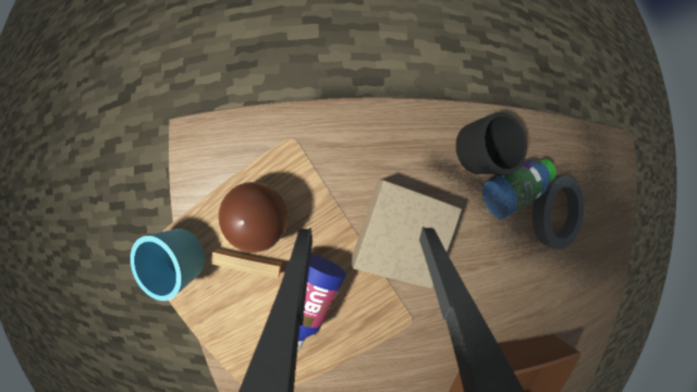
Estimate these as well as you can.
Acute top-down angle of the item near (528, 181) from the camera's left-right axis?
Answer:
22 deg.
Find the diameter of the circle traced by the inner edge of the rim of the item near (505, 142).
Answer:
5.6 cm.
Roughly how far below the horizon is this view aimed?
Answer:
84 deg.
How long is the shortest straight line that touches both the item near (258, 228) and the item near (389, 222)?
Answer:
7.3 cm.
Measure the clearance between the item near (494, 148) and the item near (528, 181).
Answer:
0.5 cm.
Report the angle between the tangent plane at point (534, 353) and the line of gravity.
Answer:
0 deg.
